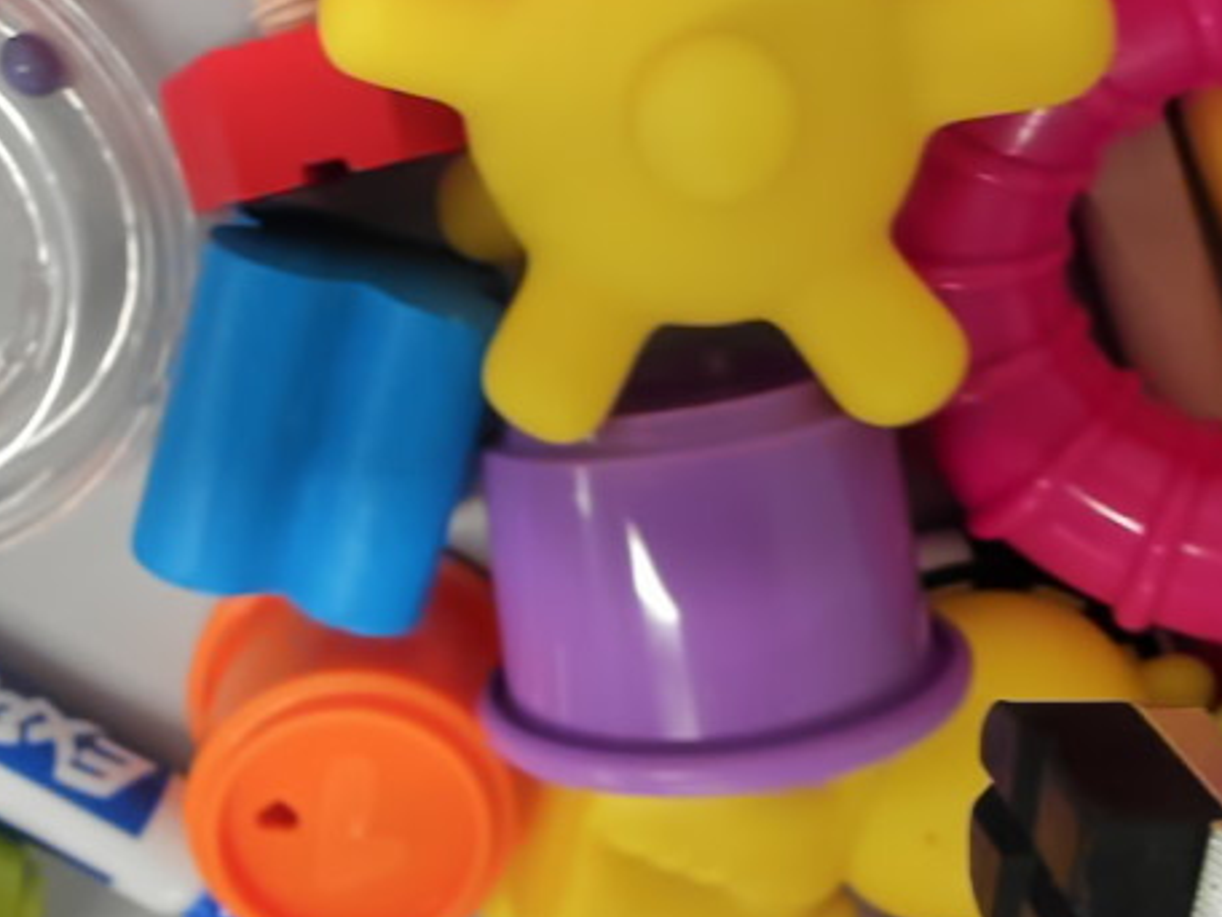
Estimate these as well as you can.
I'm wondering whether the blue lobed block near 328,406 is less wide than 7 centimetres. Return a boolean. true
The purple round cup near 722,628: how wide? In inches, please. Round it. approximately 2 inches
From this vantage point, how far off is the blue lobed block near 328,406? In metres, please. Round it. approximately 0.16 metres
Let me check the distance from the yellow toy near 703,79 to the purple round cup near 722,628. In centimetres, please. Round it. approximately 6 centimetres
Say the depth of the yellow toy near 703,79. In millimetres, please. approximately 118 millimetres
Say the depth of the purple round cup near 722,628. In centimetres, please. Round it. approximately 14 centimetres
